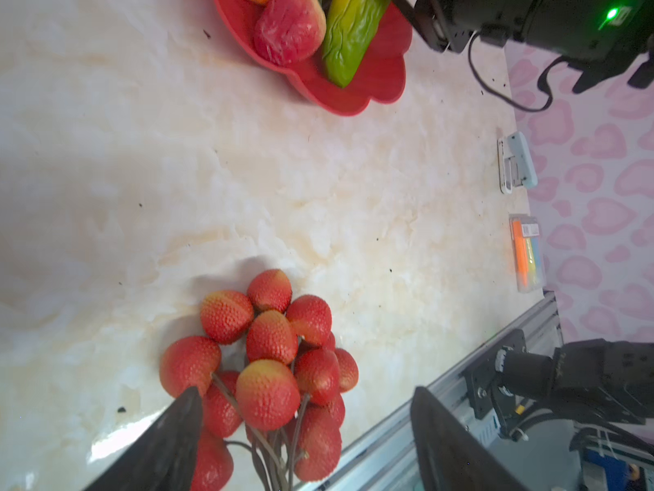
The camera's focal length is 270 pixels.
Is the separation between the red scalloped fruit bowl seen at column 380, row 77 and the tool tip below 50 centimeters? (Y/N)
Y

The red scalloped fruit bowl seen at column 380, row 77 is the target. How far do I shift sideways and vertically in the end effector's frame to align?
right: 8.7 centimeters / up: 10.6 centimeters

